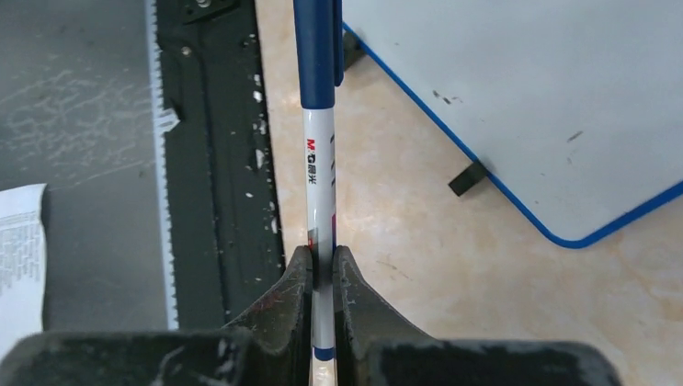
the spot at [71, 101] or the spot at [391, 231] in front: the spot at [391, 231]
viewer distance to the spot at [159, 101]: 42 cm
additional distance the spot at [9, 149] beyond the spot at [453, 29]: 23 cm
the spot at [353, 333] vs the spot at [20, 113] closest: the spot at [353, 333]
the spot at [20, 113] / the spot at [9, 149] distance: 5 cm
